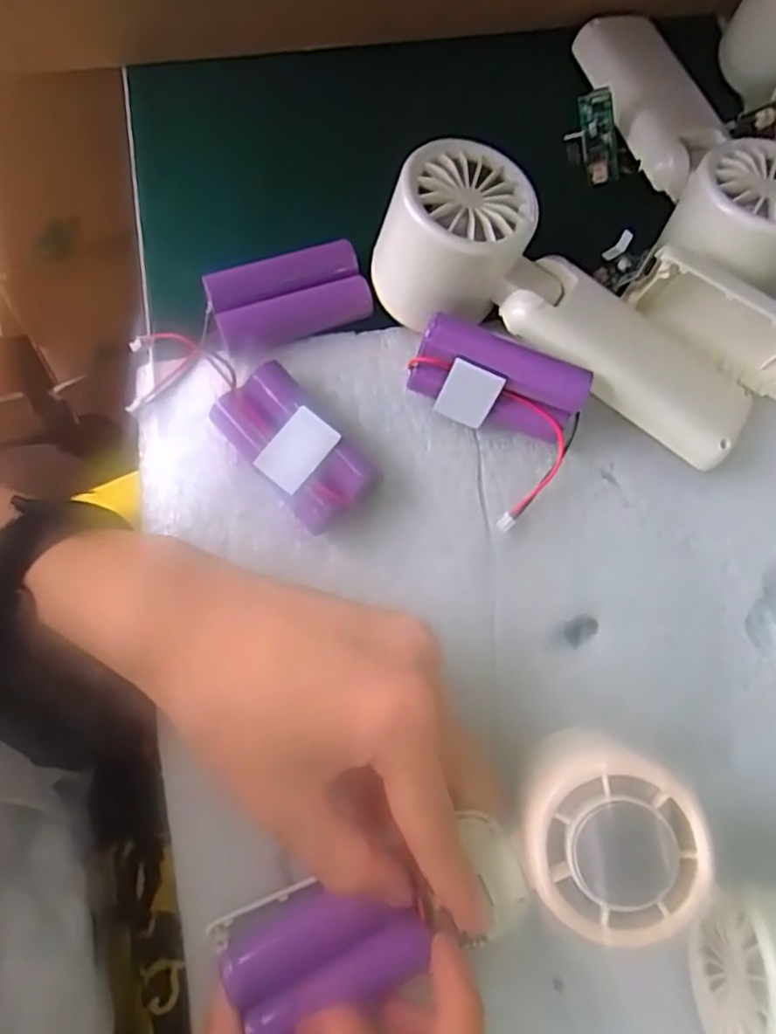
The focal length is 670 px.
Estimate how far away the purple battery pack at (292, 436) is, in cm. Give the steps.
Opposite edges: (240, 386), (351, 508)
Actual span ≈ 6.6 cm
Span in the image = √((351 - 240)² + (508 - 386)²) = 165 px
Distance from the camera = focal length × actual span / span in the image = 670 × 6.6 / 165 = 26.8 cm
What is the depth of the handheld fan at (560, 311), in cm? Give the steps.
Opposite edges: (384, 218), (751, 399)
Actual span ≈ 16.3 cm
Span in the image = √((751 - 384)² + (399 - 218)²) = 409 px
Distance from the camera = focal length × actual span / span in the image = 670 × 16.3 / 409 = 26.7 cm
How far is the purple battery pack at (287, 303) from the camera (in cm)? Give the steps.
Opposite edges: (214, 320), (365, 280)
Actual span ≈ 6.7 cm
Span in the image = √((365 - 214)² + (320 - 280)²) = 156 px
Distance from the camera = focal length × actual span / span in the image = 670 × 6.7 / 156 = 28.8 cm
